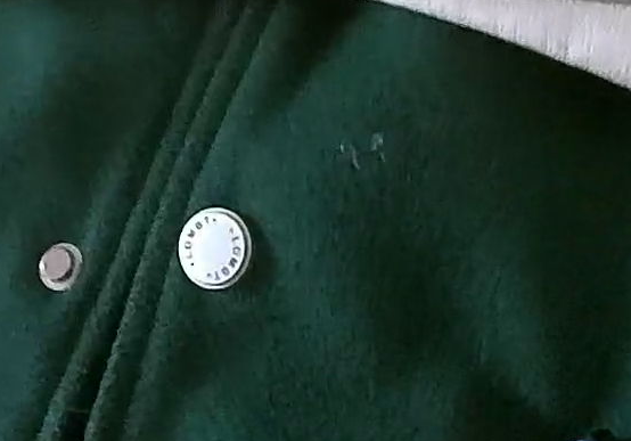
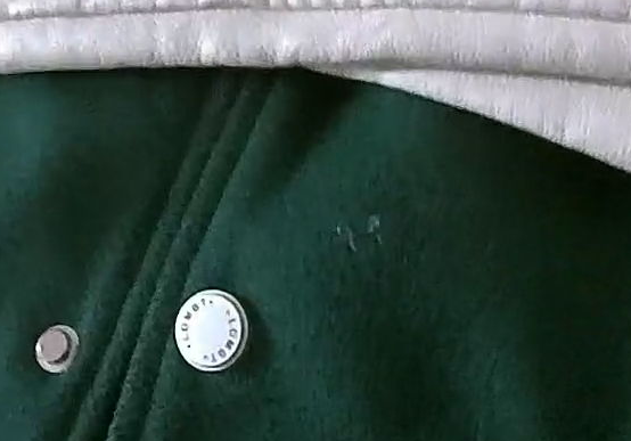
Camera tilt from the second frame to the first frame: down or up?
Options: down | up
down
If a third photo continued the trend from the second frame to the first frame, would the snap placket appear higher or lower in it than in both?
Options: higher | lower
higher
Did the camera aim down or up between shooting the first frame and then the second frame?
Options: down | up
up
